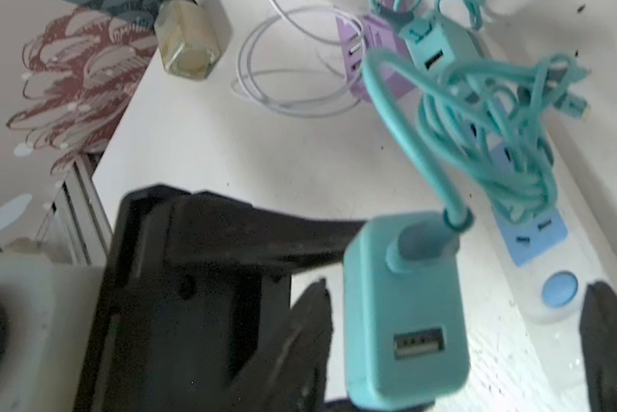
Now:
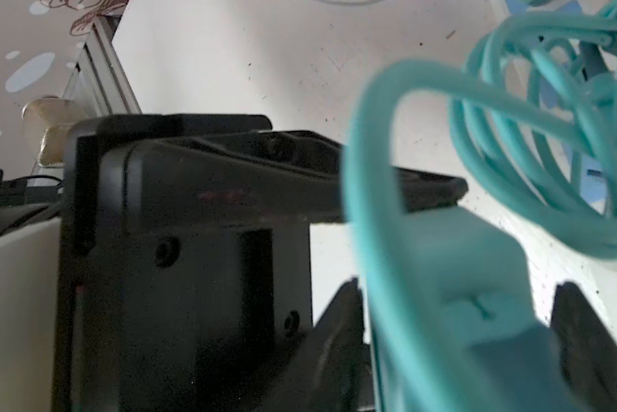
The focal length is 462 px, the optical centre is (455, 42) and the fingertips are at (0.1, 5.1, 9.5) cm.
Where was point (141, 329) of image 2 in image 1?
[160, 349]
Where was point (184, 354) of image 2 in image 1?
[187, 377]
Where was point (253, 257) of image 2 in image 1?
[242, 313]
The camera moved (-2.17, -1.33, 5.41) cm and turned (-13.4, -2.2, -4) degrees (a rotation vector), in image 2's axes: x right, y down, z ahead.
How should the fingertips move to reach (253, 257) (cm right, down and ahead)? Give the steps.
Same point in image 1: (242, 313)
Lens distortion: small
Without the rotation = (242, 313) rotated by (13.4, 2.2, 4) degrees = (269, 168)
Disparity in y = 168 - 257 = -89 px
Pixels from centre = 168 - 42 = 126 px
Depth = (focal length * move down - pixels from centre * move ahead) / disparity = (462 * (-1.33) - 126 * 5.41) / (-89) = (-614.46 - 681.66) / (-89) = -1296.12 / (-89) = 14.6 cm
Right of the camera ≈ -6.4 cm
Down from the camera ≈ 6.4 cm
Offset = (right, down, depth) - fingertips = (-6.4, 6.4, 14.6) - (0.1, 5.1, 9.5) = (-6.5, 1.3, 5.1) cm
Between the fingers? no
